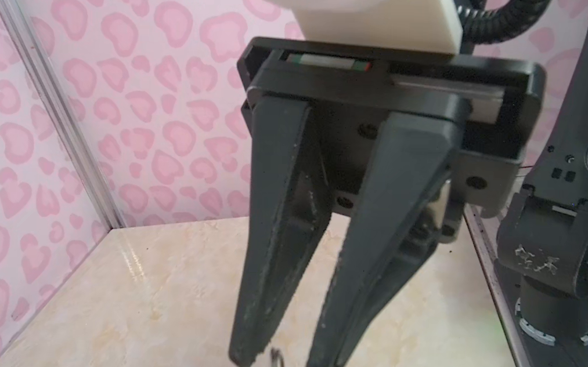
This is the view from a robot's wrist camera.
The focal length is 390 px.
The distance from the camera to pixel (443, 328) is 18.2 inches.
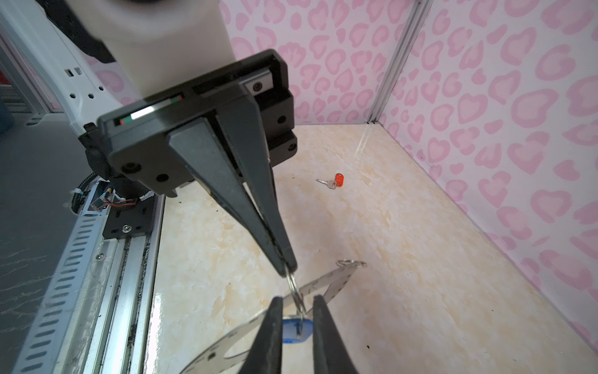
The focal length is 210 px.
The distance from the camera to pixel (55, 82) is 10.6 inches.
